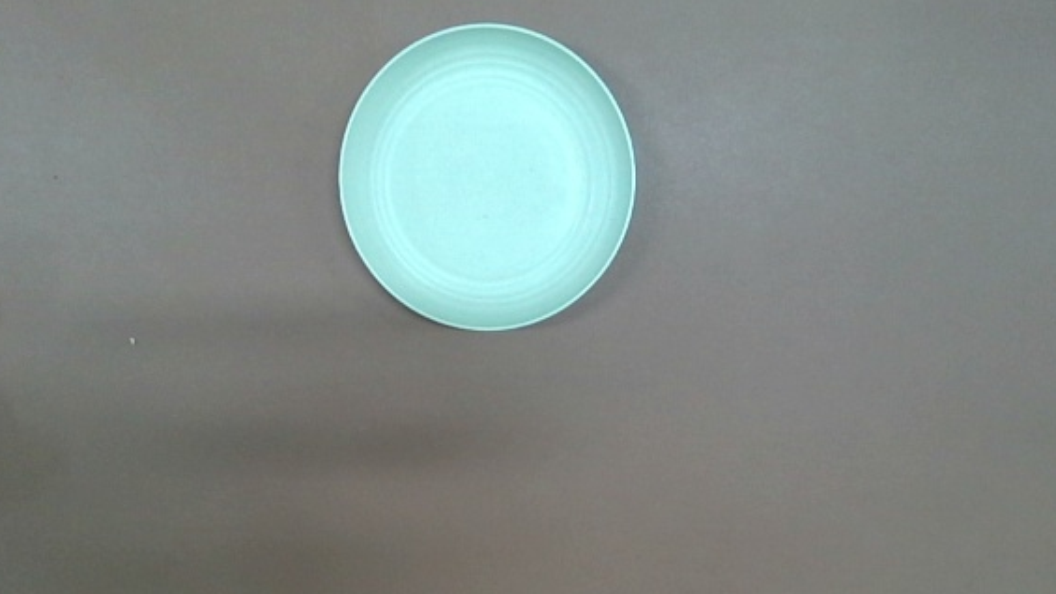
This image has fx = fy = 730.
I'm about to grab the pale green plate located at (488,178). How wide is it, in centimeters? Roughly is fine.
About 22 centimeters.
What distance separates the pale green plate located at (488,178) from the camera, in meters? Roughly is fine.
About 0.56 meters.
